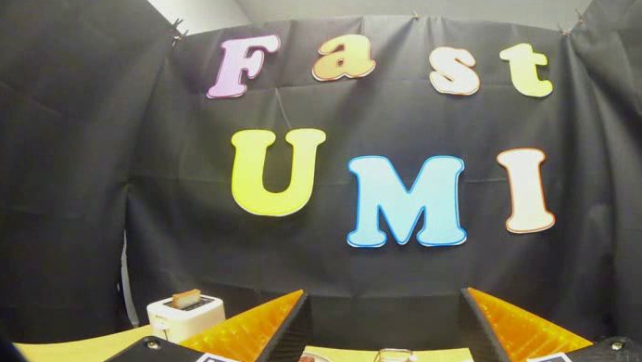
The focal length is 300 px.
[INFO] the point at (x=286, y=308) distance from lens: 13.2 centimetres
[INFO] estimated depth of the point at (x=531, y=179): 67.3 centimetres
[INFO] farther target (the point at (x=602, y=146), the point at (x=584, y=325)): the point at (x=602, y=146)
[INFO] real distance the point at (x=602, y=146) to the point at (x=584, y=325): 60.0 centimetres
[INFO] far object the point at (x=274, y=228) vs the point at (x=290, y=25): the point at (x=290, y=25)
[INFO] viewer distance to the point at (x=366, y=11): 232.6 centimetres
